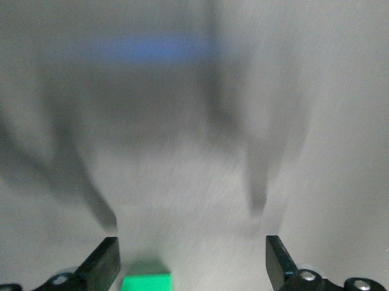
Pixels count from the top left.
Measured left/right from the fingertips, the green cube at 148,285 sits 0.031 meters to the left.
